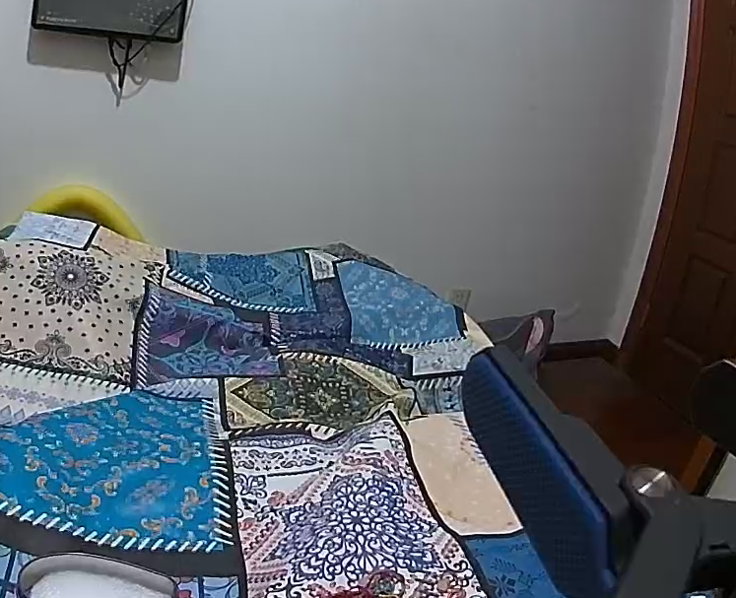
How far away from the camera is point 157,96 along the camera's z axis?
1478 mm

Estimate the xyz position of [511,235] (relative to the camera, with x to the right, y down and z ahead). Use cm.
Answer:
(51.1, -20.3, 209.4)

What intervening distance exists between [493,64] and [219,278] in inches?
50.28

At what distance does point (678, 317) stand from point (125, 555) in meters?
2.198

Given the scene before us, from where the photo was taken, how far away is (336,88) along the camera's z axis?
165.4 centimetres

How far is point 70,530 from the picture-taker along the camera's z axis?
391 mm

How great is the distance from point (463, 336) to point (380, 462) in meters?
0.521

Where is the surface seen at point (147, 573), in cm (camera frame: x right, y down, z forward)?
(-13.0, 18.7, 35.2)

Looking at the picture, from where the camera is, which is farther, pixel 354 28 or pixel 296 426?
pixel 354 28

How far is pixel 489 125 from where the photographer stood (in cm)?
189.2

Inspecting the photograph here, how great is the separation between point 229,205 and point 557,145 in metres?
1.160

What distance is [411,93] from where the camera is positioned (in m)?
1.745

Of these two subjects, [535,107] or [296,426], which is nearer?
[296,426]

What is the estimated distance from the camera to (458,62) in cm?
176.6

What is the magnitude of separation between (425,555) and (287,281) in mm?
712

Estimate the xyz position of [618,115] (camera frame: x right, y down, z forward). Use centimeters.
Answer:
(98.1, -62.7, 209.5)

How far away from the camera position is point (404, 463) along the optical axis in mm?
536

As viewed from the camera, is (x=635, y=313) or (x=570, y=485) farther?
(x=635, y=313)

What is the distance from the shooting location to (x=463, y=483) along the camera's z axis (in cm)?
54.8

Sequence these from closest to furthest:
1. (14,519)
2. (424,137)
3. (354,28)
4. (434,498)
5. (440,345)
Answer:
1. (14,519)
2. (434,498)
3. (440,345)
4. (354,28)
5. (424,137)

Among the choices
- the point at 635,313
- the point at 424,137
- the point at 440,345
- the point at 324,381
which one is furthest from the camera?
the point at 635,313

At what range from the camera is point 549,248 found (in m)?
2.188

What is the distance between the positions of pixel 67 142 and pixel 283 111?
609 mm
